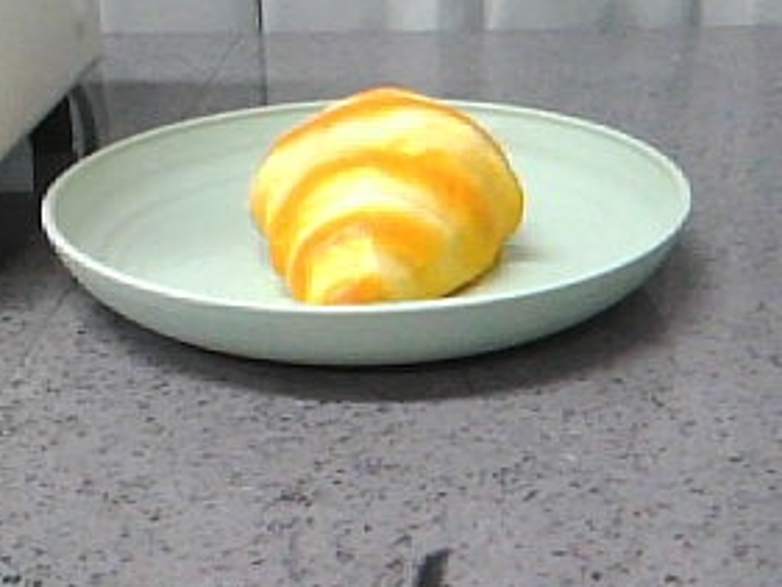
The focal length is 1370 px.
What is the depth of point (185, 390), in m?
0.362
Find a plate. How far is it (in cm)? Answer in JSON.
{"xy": [148, 223], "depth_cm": 45.2}
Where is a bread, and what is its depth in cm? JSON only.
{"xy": [385, 198], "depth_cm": 38.2}
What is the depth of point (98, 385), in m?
0.366
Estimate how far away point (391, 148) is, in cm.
39.5
